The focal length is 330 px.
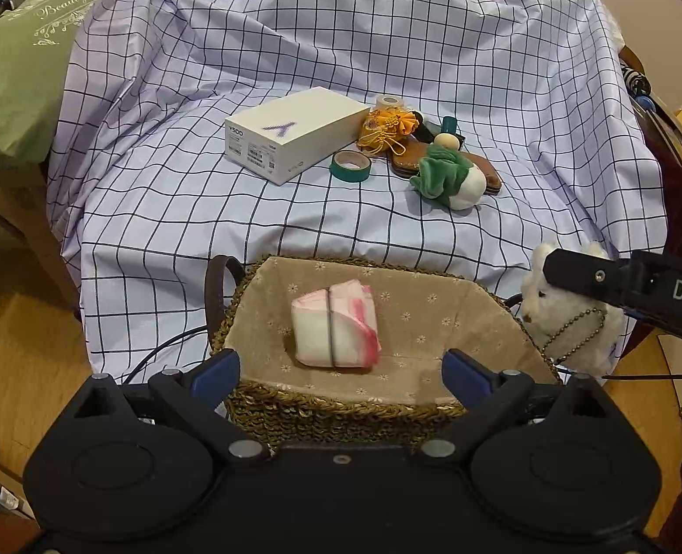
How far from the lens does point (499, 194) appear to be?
15.46 inches

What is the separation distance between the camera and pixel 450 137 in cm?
42.5

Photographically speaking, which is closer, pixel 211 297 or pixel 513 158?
pixel 211 297

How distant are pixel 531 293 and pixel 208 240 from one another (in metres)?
0.267

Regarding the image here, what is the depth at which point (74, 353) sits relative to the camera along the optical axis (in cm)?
69.9

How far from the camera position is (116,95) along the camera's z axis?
31.7 cm

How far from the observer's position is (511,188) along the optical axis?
1.344ft

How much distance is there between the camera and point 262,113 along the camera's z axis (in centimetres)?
33.9

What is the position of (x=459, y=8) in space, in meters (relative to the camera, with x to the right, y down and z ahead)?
(0.212, -0.485, 0.407)

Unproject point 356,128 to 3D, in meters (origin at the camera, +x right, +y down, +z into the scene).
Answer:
(0.020, -0.201, 0.408)

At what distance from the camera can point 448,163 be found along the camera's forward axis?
31.0 centimetres

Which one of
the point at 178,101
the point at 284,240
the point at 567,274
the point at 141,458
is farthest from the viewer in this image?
the point at 178,101

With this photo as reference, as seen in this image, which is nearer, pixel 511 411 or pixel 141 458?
pixel 141 458

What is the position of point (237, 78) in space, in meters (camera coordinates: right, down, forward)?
(-0.191, -0.364, 0.496)

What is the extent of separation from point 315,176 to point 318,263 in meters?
0.122

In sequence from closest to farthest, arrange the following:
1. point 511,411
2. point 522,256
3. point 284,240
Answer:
point 511,411
point 284,240
point 522,256

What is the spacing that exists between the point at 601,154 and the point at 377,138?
0.329m

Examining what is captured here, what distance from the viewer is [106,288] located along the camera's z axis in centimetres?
28.3

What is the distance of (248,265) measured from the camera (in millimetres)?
298

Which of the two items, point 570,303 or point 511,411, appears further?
point 570,303

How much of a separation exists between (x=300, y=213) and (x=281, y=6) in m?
0.418

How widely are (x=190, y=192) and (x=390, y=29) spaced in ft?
1.461
